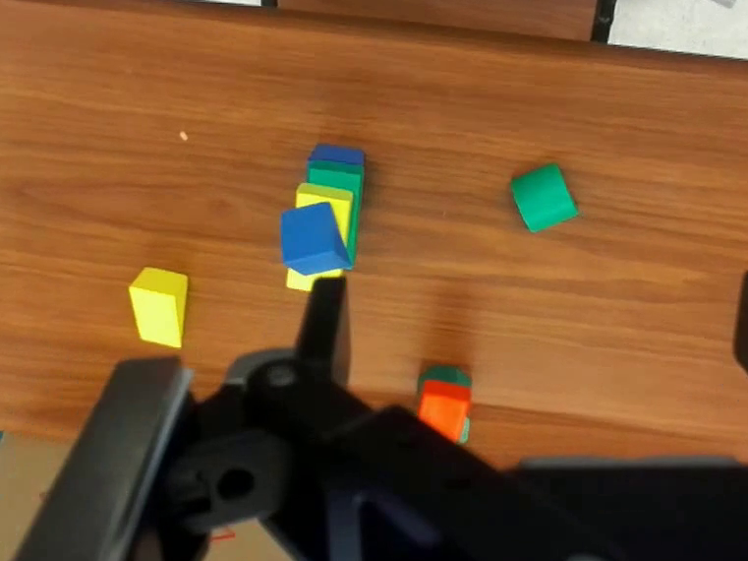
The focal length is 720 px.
**Question:** Any idea how wide the item at (544, 200) is? Roughly is fine. Don't use digits.
**Answer:** three centimetres

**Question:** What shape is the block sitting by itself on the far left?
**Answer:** A four-sided block

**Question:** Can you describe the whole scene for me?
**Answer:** A brown wood-grain surface fills most of the view, with blue, green, yellow and orange-red blocks resting on it. Some blocks are grouped together near the upper middle, while others sit apart. Dark mechanical parts cover much of the bottom of the picture.

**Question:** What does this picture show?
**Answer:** A dark gripper is seen above a wooden table with colourful toy blocks scattered and stacked on it.

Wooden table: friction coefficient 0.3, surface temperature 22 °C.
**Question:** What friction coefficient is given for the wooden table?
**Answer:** The wooden table's friction coefficient is given as 0.3.

